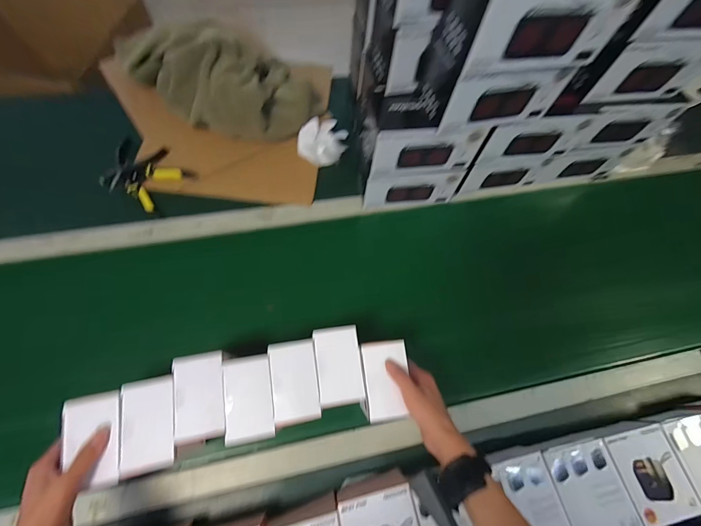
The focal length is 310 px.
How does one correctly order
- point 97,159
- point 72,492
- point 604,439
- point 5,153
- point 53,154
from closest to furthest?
point 72,492 → point 604,439 → point 5,153 → point 53,154 → point 97,159

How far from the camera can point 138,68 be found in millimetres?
645

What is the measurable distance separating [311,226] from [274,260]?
0.103 metres

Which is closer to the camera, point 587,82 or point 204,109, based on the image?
point 587,82

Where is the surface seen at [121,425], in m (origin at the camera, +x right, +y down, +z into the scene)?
(-0.283, 0.201, 0.387)

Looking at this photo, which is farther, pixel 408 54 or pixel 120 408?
pixel 408 54

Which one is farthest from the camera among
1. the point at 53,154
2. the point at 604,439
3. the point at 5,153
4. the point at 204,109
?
the point at 53,154

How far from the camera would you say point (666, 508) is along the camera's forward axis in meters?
0.420

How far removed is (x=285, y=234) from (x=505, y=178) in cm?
48.1

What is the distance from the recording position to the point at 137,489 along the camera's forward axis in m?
0.447

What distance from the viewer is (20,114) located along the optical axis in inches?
30.36

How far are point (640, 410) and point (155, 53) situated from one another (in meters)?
1.127

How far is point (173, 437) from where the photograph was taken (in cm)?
38.8

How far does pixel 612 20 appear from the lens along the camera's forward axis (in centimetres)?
37.8

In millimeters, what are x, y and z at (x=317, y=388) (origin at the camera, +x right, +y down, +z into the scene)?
(-45, 169, 423)

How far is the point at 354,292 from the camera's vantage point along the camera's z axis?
614 mm

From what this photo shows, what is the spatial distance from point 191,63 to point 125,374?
0.813m

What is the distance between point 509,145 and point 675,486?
567 millimetres

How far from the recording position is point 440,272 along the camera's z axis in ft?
2.056

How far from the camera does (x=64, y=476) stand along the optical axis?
1.154 ft

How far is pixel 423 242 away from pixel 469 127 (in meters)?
0.226

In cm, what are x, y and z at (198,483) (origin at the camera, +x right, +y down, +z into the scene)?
(-22.0, 32.0, 45.6)

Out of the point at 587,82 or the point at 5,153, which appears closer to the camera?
the point at 587,82
